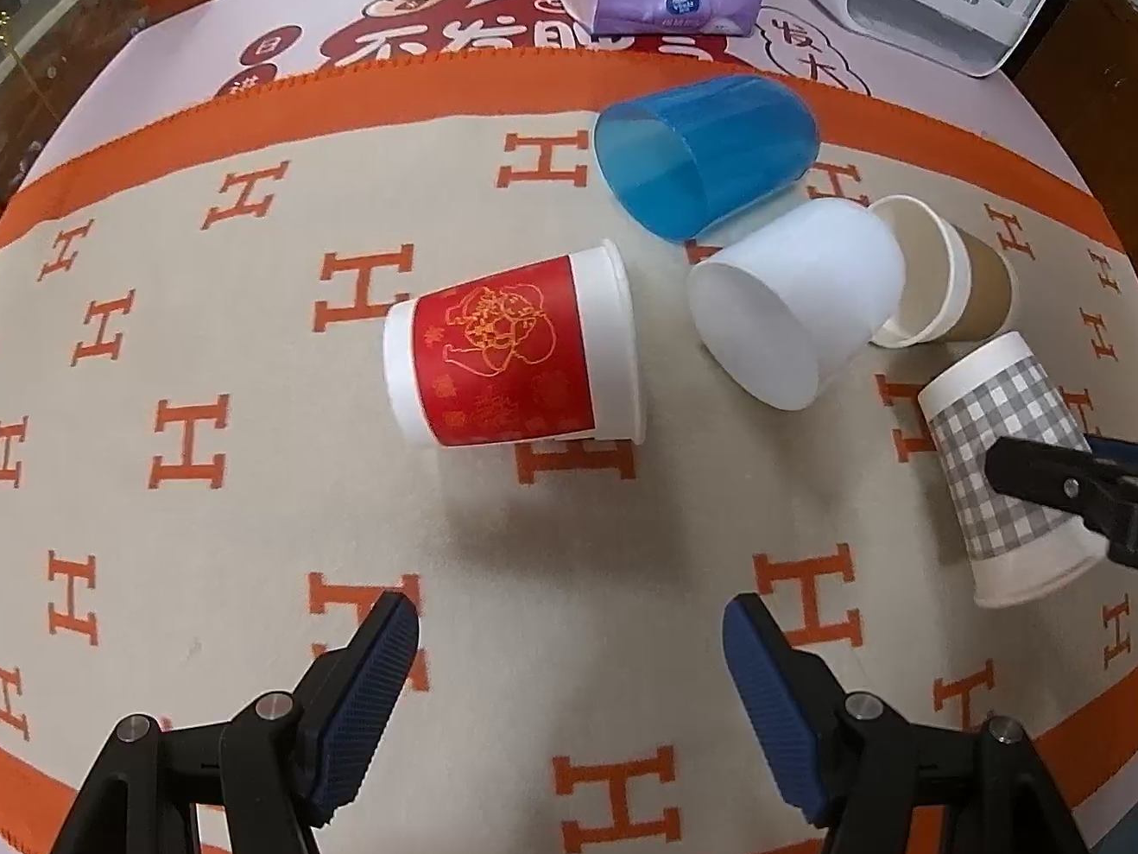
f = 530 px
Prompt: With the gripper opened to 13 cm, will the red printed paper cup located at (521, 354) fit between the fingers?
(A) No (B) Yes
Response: (B) Yes

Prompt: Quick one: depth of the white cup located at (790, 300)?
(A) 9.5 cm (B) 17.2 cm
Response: (B) 17.2 cm

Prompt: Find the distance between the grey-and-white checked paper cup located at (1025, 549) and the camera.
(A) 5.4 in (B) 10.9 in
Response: (A) 5.4 in

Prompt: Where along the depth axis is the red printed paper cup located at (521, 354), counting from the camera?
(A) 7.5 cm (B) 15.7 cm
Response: (B) 15.7 cm

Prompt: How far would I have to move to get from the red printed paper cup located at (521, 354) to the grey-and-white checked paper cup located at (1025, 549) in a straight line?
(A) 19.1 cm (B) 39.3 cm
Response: (A) 19.1 cm

